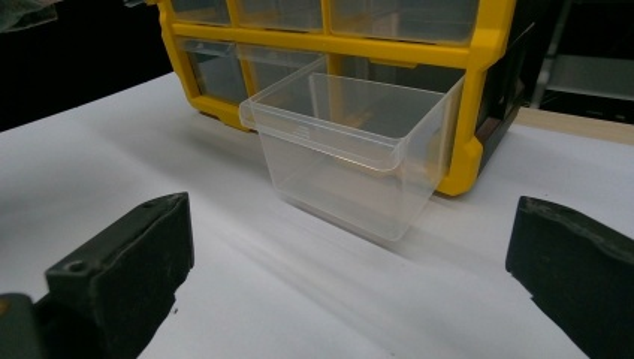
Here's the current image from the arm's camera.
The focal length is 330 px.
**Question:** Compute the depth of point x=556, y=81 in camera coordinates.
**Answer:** Point x=556, y=81 has a depth from the camera of 1.320 m.

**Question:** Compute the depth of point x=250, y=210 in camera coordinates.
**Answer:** Point x=250, y=210 has a depth from the camera of 0.289 m.

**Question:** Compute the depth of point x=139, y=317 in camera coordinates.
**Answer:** Point x=139, y=317 has a depth from the camera of 0.067 m.

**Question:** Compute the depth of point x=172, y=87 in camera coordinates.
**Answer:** Point x=172, y=87 has a depth from the camera of 0.590 m.

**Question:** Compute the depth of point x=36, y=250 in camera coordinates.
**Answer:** Point x=36, y=250 has a depth from the camera of 0.279 m.

